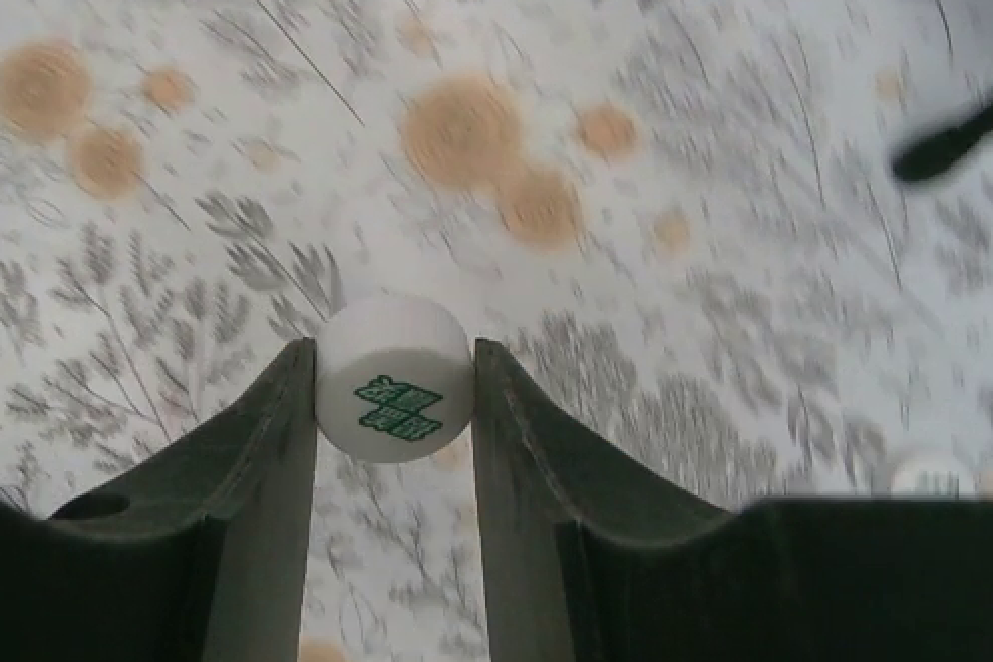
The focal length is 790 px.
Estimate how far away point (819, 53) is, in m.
0.296
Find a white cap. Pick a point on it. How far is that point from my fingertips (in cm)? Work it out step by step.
Where the fingertips would meet: at (398, 357), depth ≈ 14.9 cm
White cap: at (394, 356), depth ≈ 13.1 cm
Forward = object depth − fingertip depth = 13.1 − 14.9 = -1.8 cm
Right of the fingertips ≈ -0.1 cm
Down from the fingertips ≈ -0.2 cm
Distance = √(forward² + right² + down²) = √((-1.8)² + (-0.1)² + (-0.2)²) = 1.8 cm
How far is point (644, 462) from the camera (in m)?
0.291
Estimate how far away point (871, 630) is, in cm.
3.1
